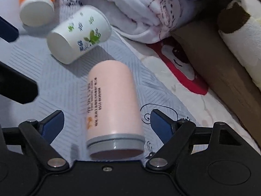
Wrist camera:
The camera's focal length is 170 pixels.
Width of the white leaf-print cup at pixel (80, 33) greater than 3 centimetres? (Y/N)

Y

Estimate depth: the pink cup at pixel (113, 107). [cm] No need to be exact. Spell it out.

seventeen centimetres

how far is the pink cup at pixel (113, 107) from the white leaf-print cup at pixel (80, 33) in real life
[cm] No need to be exact. Spell it out.

eleven centimetres

So how long's the white leaf-print cup at pixel (80, 33)? [cm] No need to be exact. Spell it out.

ten centimetres

